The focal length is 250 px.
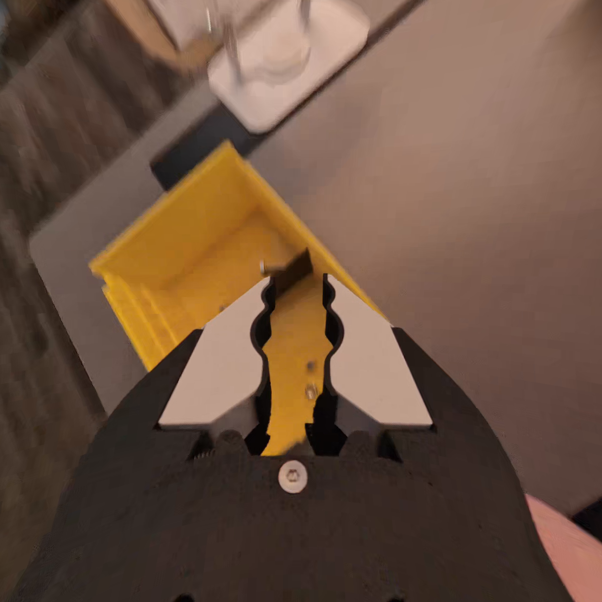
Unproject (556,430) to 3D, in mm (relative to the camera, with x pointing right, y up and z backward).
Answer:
(266, -135, -262)

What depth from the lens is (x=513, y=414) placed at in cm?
27.2

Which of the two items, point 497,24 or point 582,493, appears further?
point 497,24

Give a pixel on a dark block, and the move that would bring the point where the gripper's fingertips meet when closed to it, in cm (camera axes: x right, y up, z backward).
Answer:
(198, 149), offset (-16.4, 23.0, -25.4)

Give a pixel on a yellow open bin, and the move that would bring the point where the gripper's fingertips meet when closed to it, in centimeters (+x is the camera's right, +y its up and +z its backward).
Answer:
[182, 240], offset (-15.6, 6.5, -17.9)

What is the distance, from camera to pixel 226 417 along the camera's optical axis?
0.215 feet

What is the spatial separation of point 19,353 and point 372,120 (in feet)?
6.685

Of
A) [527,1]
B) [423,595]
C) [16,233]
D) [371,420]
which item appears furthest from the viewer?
[16,233]

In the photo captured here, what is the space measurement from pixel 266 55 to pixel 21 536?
2210 millimetres

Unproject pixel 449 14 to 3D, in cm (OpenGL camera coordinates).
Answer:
(20.4, 39.5, -34.8)

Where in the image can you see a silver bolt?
[272,267]

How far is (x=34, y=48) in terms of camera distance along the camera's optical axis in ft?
5.659

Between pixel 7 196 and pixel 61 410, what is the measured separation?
1.388m

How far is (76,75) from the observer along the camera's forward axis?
62.60 inches

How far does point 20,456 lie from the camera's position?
1310 millimetres

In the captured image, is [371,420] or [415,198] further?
[415,198]

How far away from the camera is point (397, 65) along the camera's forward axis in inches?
13.95

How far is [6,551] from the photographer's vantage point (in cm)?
125.7

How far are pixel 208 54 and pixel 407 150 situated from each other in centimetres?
25.5

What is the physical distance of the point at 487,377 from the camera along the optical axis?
28.1cm
